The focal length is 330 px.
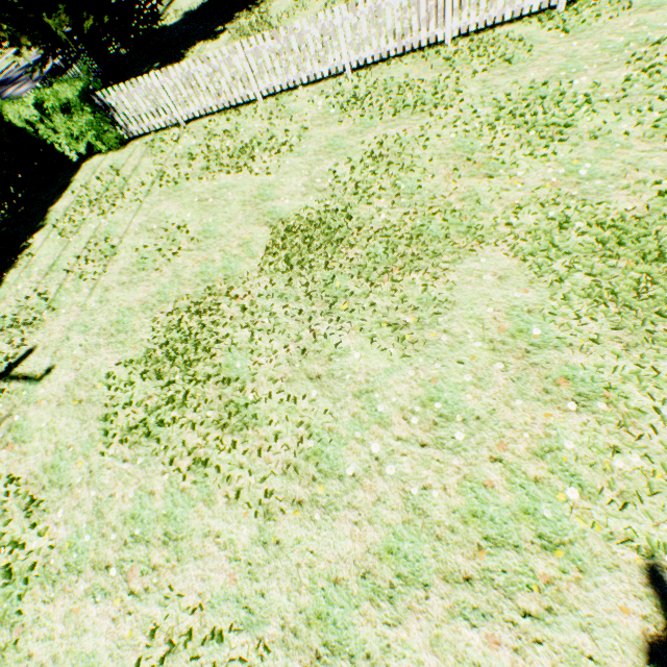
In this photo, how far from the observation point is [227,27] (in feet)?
46.4

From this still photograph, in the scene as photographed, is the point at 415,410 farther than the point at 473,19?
No

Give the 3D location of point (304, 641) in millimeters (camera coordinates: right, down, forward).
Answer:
(-267, 2868, 3105)

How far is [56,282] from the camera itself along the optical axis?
24.2ft

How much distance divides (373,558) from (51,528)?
13.9ft

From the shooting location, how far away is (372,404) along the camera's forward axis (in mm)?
4094

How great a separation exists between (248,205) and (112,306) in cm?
334

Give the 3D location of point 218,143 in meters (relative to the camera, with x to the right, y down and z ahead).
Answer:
(-3.05, -5.03, 8.82)

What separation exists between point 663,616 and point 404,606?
2001mm

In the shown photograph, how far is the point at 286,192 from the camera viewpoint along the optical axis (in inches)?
271

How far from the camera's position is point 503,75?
22.9 feet

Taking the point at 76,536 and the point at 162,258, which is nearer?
the point at 76,536

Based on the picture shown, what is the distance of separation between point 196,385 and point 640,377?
542cm

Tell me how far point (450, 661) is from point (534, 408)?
95.1 inches

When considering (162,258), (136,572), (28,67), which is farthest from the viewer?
(28,67)

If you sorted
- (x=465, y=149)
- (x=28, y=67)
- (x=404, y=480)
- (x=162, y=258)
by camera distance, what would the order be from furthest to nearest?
(x=28, y=67) > (x=162, y=258) > (x=465, y=149) > (x=404, y=480)

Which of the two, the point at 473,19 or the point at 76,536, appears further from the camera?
the point at 473,19

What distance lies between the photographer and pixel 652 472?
3057 millimetres

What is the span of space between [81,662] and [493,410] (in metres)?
5.12

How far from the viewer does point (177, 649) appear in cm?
333

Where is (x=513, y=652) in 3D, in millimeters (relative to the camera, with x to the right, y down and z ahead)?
(1468, 2608, 2723)

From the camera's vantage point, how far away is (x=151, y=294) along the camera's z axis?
631 cm

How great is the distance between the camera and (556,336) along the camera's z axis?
394 cm
